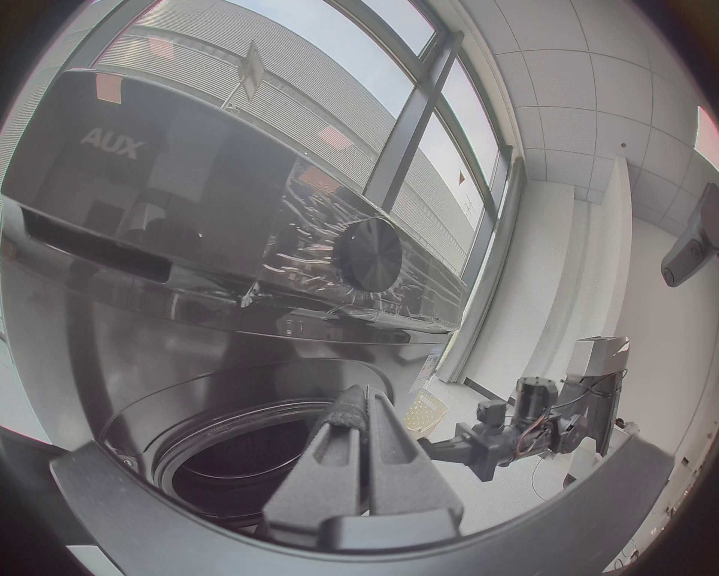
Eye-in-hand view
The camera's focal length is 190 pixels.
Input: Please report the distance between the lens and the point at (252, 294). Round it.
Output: roughly 11 cm
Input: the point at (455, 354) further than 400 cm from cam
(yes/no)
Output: no
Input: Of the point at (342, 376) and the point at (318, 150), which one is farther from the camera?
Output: the point at (318, 150)
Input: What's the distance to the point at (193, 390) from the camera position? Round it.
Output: roughly 11 cm
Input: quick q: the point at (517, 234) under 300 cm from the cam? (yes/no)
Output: yes
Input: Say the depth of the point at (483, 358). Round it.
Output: roughly 197 cm
